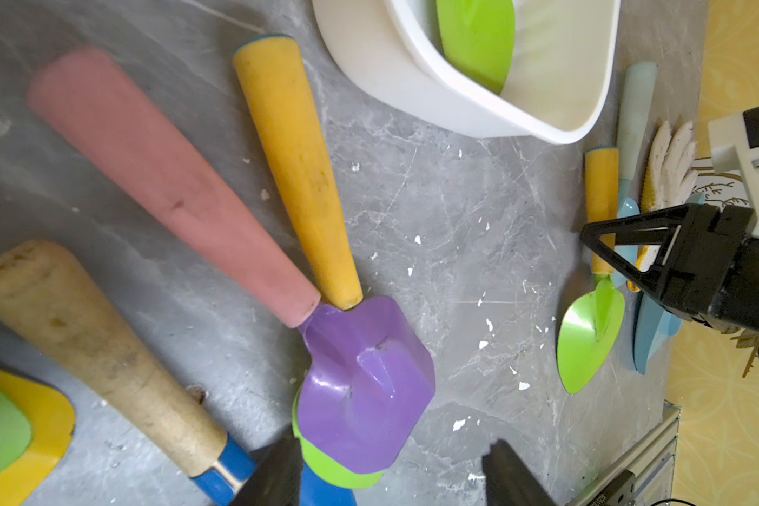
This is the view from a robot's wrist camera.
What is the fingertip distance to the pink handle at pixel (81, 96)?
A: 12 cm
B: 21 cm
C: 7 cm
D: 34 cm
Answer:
A
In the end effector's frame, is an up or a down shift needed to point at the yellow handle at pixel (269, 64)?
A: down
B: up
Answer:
B
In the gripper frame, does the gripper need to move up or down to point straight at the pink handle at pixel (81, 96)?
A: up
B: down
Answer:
A
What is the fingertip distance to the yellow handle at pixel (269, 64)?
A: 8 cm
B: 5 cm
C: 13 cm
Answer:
C
